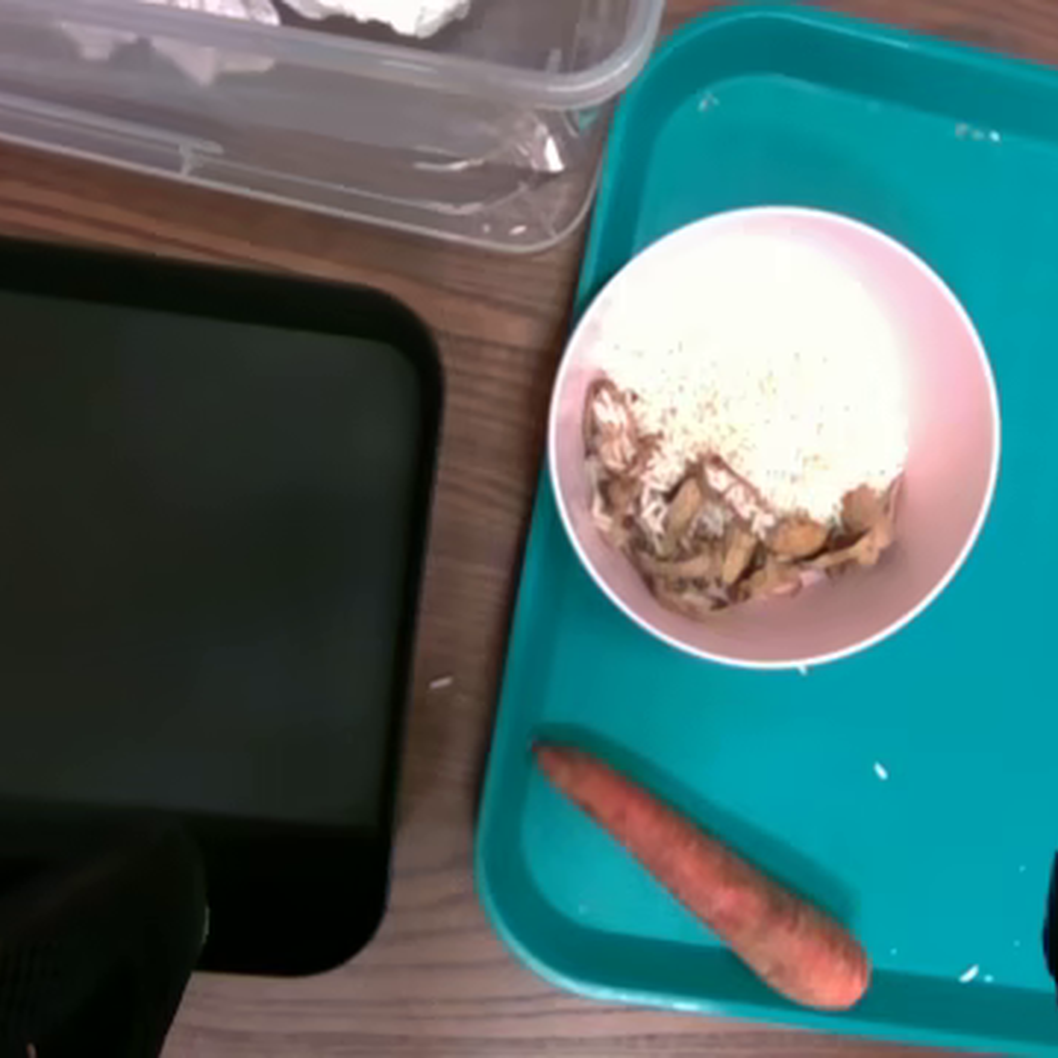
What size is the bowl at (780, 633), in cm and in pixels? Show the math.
Real span ≈ 12.0 cm
Edge pixels: (772, 210), (772, 665)
Apparent span = 665 − 210 = 455 px
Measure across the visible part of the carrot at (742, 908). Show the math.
Real span ≈ 12.3 cm
Edge pixels: (536, 754), (861, 997)
Apparent span = √((861 − 536)² + (997 − 754)²) = 406 px
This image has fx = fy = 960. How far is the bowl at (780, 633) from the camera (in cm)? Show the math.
Depth = focal length × real span / apparent span = 960 × 12.0 / 455 = 25.3 cm
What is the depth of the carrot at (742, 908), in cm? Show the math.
Depth = focal length × real span / apparent span = 960 × 12.3 / 406 = 29.1 cm
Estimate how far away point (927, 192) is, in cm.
29.6
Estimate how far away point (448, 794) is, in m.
0.298
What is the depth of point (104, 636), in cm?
28.0
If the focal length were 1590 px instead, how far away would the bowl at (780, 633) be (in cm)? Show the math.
Depth = focal length × real span / apparent span = 1590 × 12.0 / 455 = 41.9 cm
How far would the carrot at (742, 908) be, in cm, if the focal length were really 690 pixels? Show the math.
Depth = focal length × real span / apparent span = 690 × 12.3 / 406 = 20.9 cm
